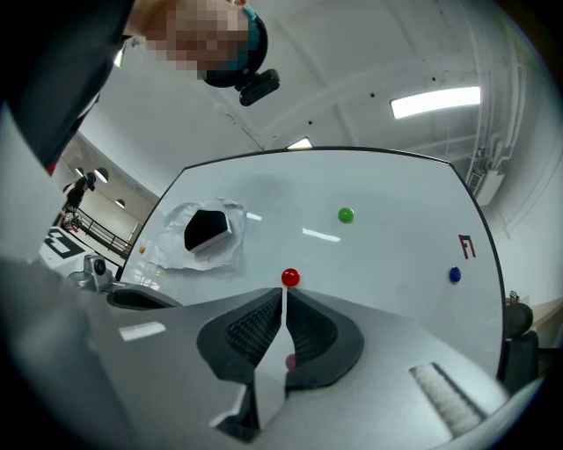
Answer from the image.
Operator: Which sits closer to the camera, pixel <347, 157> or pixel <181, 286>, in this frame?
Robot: Pixel <181, 286>, I think.
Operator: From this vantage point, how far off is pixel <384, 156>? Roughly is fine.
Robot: It's about 32 cm away.
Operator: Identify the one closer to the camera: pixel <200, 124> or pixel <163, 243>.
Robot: The closer one is pixel <163, 243>.
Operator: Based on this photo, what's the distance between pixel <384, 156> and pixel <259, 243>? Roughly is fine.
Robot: Straight line: 44 cm.
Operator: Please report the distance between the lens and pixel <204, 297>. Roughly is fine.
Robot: Somewhere near 22 cm.
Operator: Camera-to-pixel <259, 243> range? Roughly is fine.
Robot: I'd estimate 26 cm.
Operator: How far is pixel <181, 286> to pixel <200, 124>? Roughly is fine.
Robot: My estimate is 241 cm.
